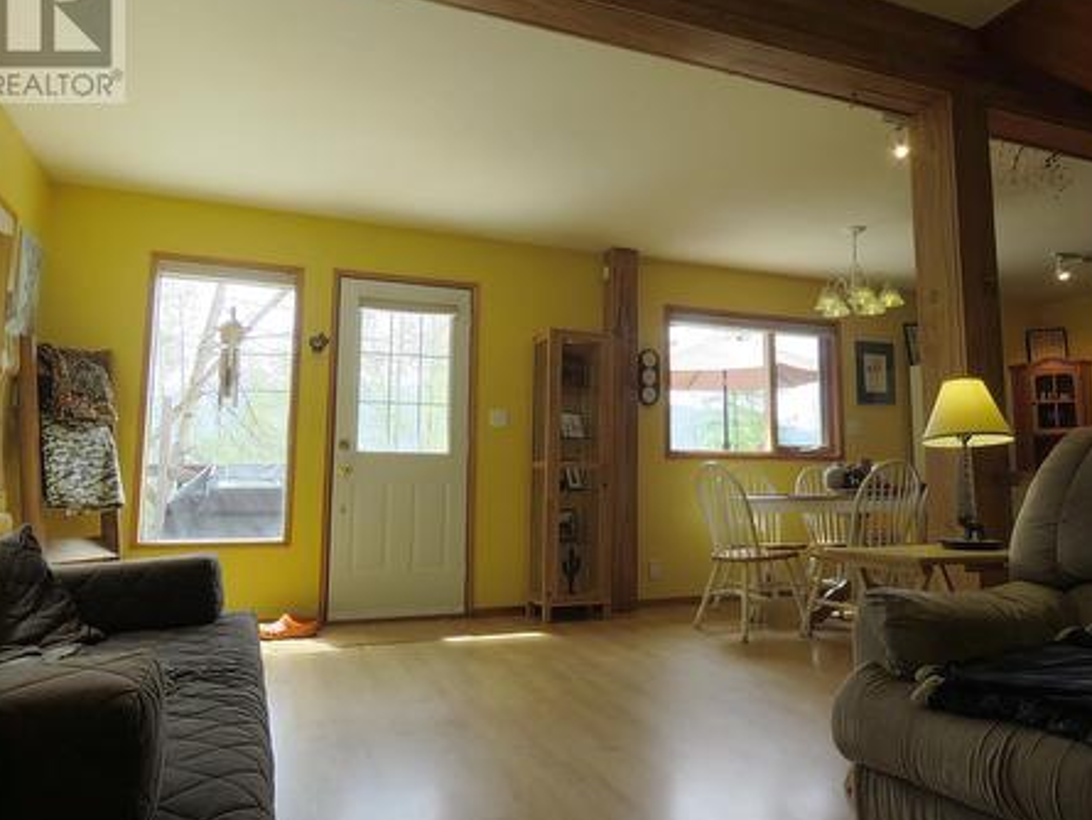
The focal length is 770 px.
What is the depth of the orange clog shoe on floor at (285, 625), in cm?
403.7
